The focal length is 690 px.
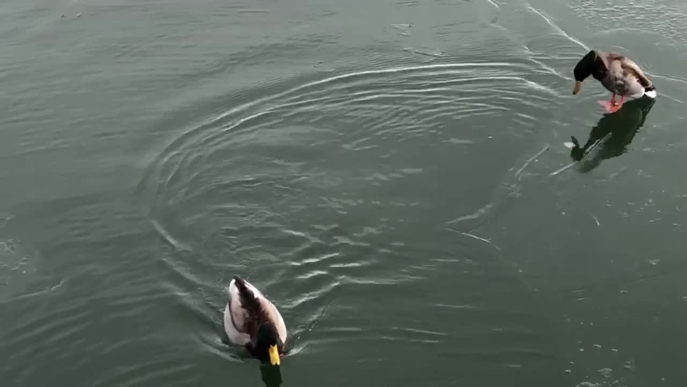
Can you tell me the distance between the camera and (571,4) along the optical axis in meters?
10.6

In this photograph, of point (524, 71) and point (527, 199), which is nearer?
point (527, 199)

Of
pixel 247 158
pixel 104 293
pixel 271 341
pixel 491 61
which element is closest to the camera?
pixel 271 341

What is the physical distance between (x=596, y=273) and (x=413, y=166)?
228cm

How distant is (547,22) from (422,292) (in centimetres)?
583

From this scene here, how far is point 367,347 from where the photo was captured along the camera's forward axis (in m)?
5.46

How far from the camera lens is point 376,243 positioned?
6418mm

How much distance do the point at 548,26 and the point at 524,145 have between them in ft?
10.4

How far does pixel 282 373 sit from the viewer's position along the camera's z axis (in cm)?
536

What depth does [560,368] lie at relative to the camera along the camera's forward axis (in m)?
5.14

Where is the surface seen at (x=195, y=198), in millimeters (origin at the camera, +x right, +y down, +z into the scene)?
(-1556, 48, 7184)

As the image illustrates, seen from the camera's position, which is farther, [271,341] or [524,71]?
[524,71]

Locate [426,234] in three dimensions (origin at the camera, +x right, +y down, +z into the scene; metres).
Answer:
(0.79, 0.39, 6.47)

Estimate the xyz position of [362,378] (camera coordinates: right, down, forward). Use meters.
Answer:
(0.14, 1.41, 5.23)

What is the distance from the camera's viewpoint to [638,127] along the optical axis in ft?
26.3

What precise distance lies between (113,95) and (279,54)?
2367mm

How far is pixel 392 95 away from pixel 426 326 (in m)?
3.85

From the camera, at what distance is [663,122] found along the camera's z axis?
797 cm

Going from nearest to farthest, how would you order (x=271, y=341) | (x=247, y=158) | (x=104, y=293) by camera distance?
(x=271, y=341) < (x=104, y=293) < (x=247, y=158)

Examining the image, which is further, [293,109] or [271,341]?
[293,109]

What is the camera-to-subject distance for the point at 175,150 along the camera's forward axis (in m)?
7.94

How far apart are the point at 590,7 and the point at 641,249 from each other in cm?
550

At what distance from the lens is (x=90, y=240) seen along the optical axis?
267 inches
